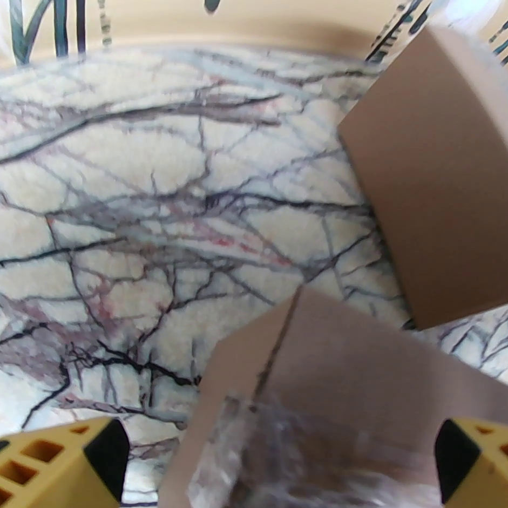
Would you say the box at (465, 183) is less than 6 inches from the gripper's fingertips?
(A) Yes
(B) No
B

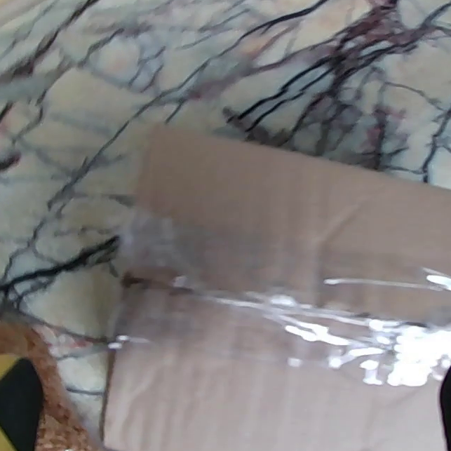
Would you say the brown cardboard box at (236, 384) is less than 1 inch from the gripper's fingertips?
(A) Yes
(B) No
B

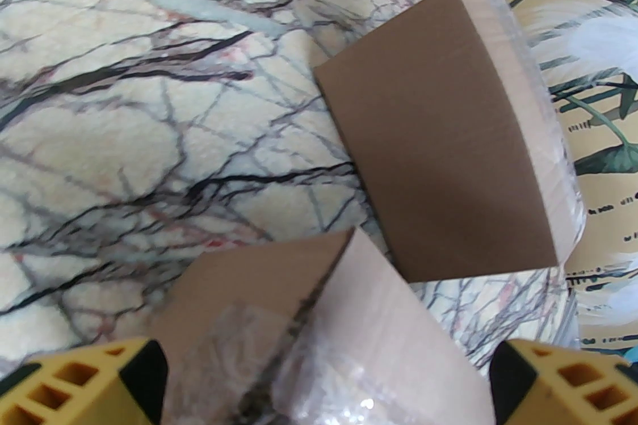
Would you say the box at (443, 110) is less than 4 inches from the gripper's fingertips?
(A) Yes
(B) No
B

